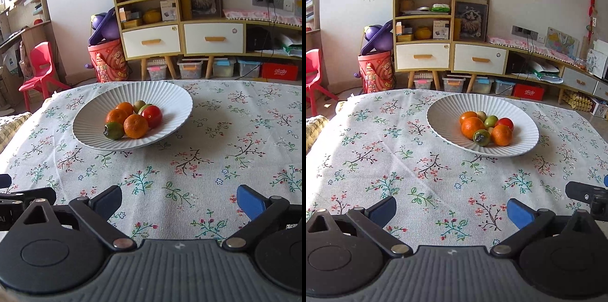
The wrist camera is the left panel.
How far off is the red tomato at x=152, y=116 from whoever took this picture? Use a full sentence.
Measured from the camera, the red tomato at x=152, y=116 is 0.283 m away.
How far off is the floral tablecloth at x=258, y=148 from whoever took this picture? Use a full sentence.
The camera sees the floral tablecloth at x=258, y=148 at a depth of 0.269 m.
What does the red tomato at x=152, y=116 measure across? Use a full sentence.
The red tomato at x=152, y=116 has a width of 0.026 m.
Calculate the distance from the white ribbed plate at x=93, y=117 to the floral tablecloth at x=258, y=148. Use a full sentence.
Between the white ribbed plate at x=93, y=117 and the floral tablecloth at x=258, y=148, the distance is 0.287 m.
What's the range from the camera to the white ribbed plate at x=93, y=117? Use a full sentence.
Looking through the camera, the white ribbed plate at x=93, y=117 is about 0.327 m away.
